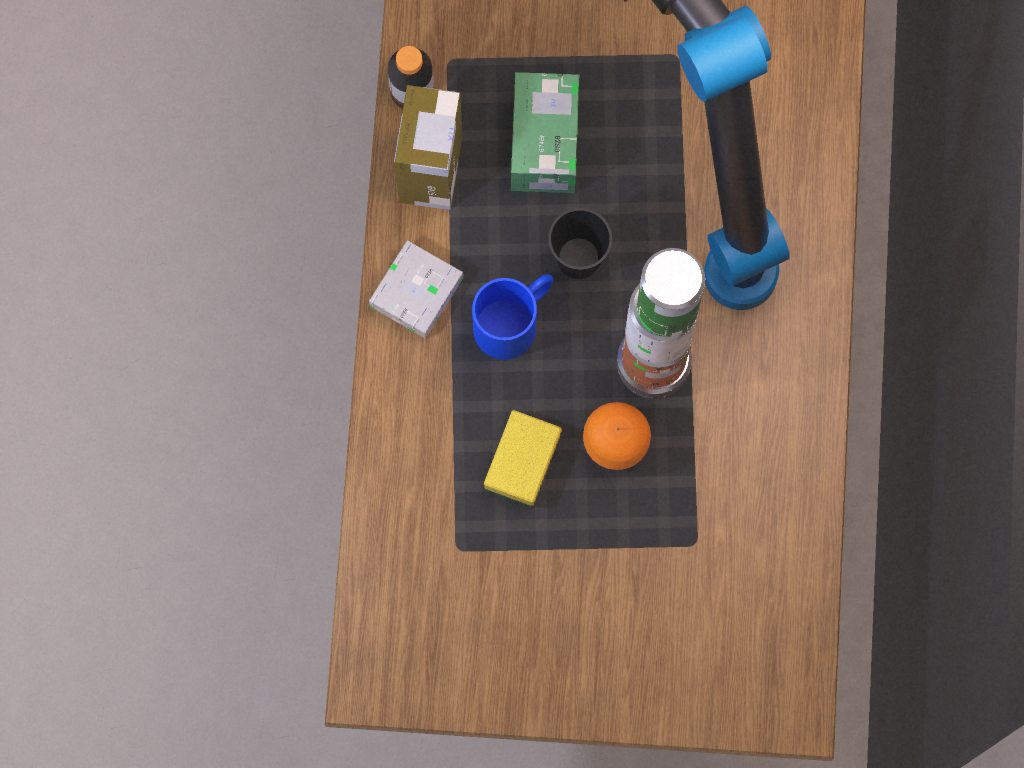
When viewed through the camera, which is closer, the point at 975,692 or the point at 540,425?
the point at 975,692

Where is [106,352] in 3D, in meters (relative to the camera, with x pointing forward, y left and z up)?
(4.019, 0.561, 0.044)

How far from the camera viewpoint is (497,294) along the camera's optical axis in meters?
3.349

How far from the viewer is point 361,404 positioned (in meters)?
3.354

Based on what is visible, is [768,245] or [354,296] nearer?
[768,245]

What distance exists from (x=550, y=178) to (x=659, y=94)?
186 millimetres

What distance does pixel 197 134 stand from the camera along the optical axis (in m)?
4.092

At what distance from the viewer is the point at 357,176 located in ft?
13.379

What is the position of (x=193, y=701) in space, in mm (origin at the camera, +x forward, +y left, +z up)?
(3908, 428, -427)

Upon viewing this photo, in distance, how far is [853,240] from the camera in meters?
3.400

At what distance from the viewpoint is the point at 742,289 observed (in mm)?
3350

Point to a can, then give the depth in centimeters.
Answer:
[670,292], 299.4 centimeters

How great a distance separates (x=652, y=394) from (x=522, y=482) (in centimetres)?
18.1

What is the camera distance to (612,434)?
327.4 cm

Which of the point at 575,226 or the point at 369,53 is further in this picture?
the point at 369,53

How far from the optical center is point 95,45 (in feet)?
13.526

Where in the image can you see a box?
(428, 147)

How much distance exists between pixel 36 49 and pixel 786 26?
120.0cm

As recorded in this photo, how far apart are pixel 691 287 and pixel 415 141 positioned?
432 mm
